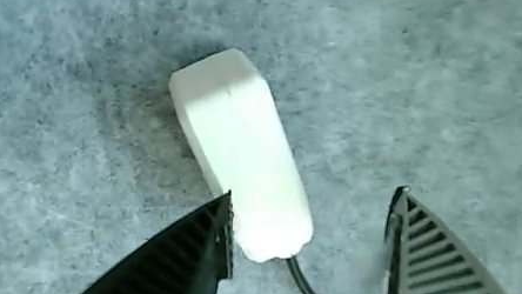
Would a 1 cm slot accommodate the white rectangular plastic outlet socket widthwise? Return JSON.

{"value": false}

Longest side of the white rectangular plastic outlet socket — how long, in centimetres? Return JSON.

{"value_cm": 5.6}

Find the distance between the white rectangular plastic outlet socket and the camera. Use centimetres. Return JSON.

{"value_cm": 12.4}

